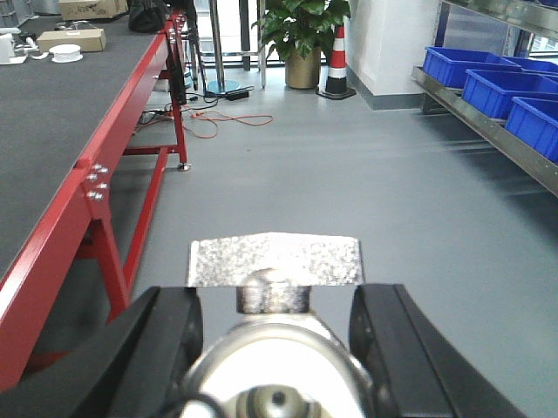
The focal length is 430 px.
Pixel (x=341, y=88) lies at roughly 3.32 m from the camera.
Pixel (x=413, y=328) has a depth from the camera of 0.10 m.
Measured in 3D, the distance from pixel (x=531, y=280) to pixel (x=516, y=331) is 0.30 m.
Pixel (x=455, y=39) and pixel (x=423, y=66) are 0.37 m apart.
